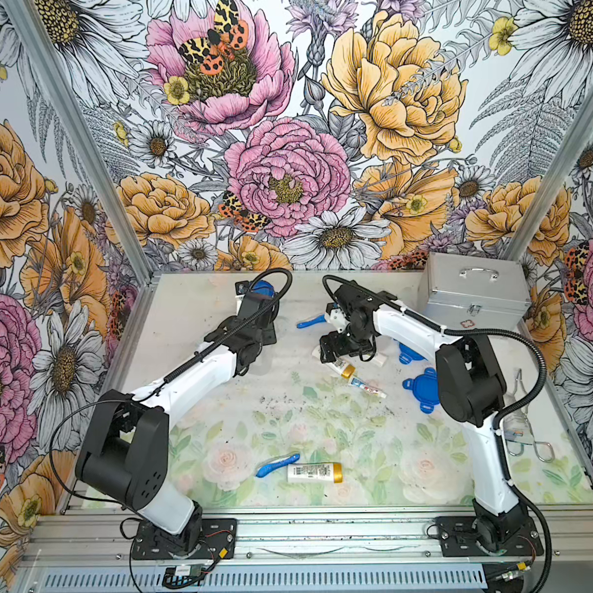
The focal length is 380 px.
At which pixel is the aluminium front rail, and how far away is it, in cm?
(372, 555), 74.6 cm
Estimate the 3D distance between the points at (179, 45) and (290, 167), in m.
0.351
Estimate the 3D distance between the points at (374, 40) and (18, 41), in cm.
70.8
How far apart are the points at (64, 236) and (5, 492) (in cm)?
53.4
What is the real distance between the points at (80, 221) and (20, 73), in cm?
31.3
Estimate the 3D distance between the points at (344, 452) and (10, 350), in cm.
71.2
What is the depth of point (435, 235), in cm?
116.4
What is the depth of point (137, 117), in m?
0.890
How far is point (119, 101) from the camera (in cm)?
86.3
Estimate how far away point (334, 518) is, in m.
0.790
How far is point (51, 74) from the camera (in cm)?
79.0
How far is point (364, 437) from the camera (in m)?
0.892
